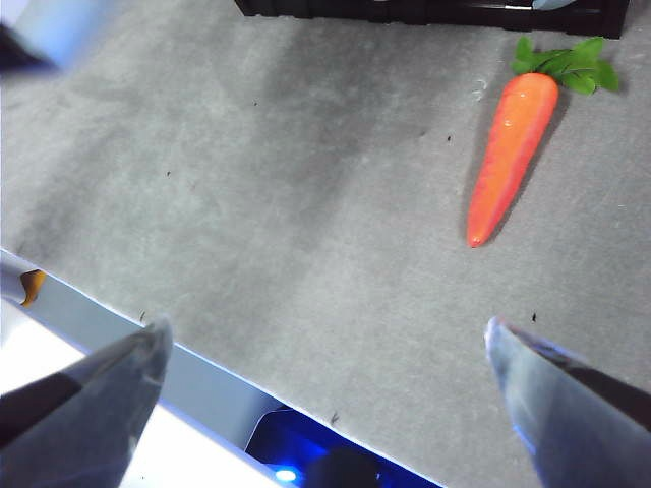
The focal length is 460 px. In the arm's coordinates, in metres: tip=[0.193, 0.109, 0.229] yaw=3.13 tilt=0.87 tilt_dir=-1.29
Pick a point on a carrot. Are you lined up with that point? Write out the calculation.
Carrot: at (527, 102)
Spot straight below the gripper: (432, 410)
Error right in the image: about 0.094 m
Error up in the image: about 0.209 m
Image right, in the arm's axes = (cos(yaw), sin(yaw)) = (cos(3.13), sin(3.13)) = (-1.000, 0.012)
Image up, in the arm's axes = (-sin(yaw), cos(yaw)) = (-0.012, -1.000)
Move = error right * image right + error up * image up = 0.094 * (-1.000, 0.012) + 0.209 * (-0.012, -1.000) = (-0.097, -0.208) m
Target = tip + move = (0.193, 0.109) + (-0.097, -0.208) = (0.096, -0.099) m
Distance to move = sqrt((-0.097)^2 + (-0.208)^2) = 0.230 m
Lined up (within 0.02 m)? 0.230 >= 0.02, so no
